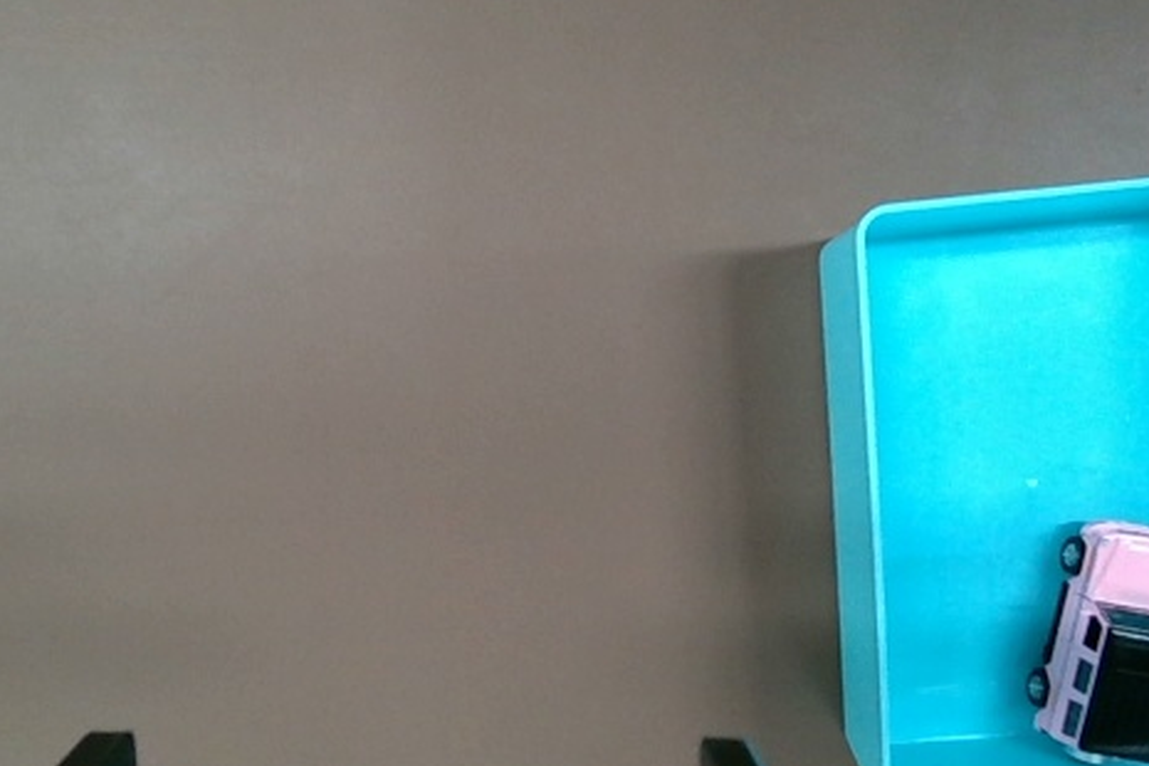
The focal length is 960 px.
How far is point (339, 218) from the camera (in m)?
0.549
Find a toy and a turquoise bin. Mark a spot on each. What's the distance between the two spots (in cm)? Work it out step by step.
Toy: pixel (1103, 693), depth ~ 50.1 cm
Turquoise bin: pixel (1053, 357), depth ~ 53.1 cm
Offset across the image ~ 18.0 cm
Depth offset = 53.1 - 50.1 = 3.0 cm
Total distance = sqrt(offset across the image**2 + depth offset**2) = sqrt(18.0**2 + 3.0**2) = 18.2 cm
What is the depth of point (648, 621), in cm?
56.3
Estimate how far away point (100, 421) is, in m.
0.571
